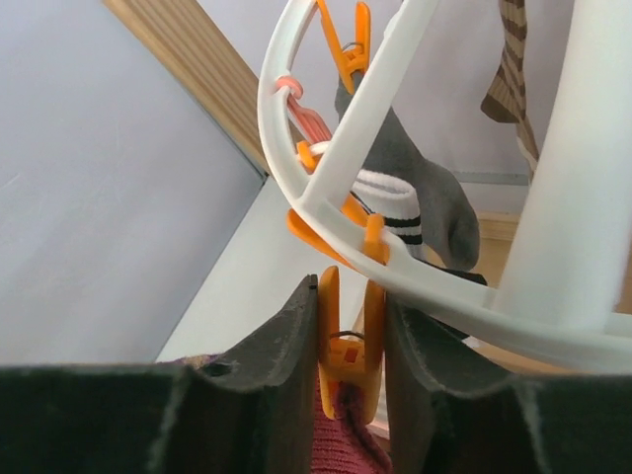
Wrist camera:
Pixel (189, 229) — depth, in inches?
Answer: around 34.7 inches
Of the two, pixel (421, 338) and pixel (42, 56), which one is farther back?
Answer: pixel (42, 56)
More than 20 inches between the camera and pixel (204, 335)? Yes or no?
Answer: yes
